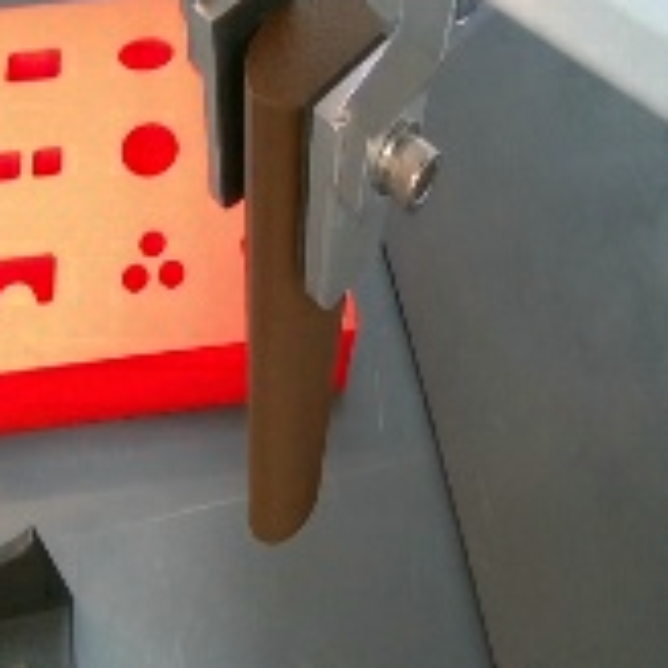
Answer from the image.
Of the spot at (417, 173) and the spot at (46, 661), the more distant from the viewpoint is the spot at (46, 661).
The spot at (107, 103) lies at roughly 0.387 metres from the camera.
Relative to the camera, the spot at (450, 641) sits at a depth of 0.330 metres.
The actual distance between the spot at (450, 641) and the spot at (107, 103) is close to 0.308 metres.
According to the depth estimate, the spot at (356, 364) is 0.392 metres from the camera.
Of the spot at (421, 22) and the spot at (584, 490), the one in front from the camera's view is the spot at (421, 22).
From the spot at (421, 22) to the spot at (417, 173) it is 0.020 metres.
